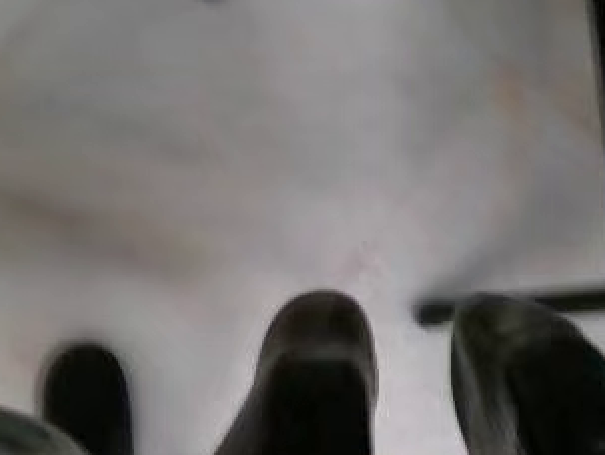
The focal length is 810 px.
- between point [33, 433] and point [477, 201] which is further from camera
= point [477, 201]
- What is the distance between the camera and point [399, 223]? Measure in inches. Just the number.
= 25.9
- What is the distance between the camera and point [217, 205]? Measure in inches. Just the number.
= 25.3
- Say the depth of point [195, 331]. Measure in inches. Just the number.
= 25.0
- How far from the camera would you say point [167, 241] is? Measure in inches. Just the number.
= 25.1
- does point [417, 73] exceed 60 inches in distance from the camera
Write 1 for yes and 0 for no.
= 0
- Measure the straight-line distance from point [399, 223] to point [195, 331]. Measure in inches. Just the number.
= 7.3
